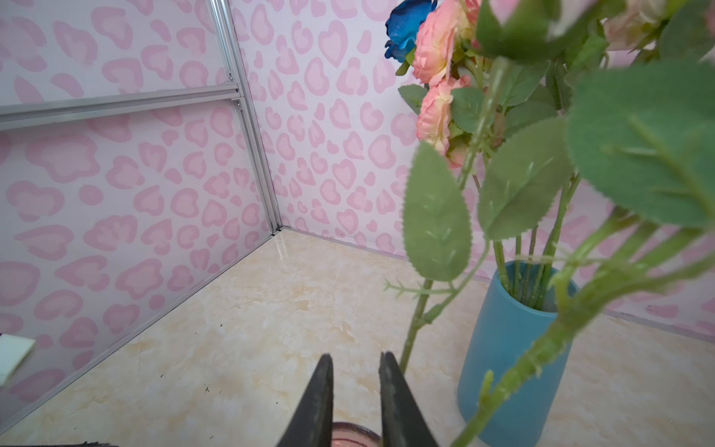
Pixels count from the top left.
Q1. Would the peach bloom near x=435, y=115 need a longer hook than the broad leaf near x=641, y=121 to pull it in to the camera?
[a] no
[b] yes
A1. b

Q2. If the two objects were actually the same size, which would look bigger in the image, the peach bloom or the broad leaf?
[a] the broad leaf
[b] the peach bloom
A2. a

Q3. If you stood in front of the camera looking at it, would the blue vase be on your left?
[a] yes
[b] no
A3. a

